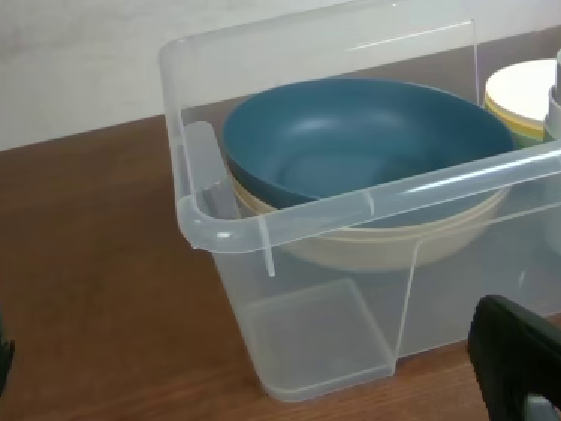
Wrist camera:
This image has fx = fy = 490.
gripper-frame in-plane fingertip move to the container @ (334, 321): 2 inches to the right; 4 inches down
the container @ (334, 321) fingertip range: 6 inches
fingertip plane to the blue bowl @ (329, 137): 13 inches
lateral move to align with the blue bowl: 3 inches to the right
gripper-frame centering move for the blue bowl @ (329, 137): 3 inches to the right; 4 inches down
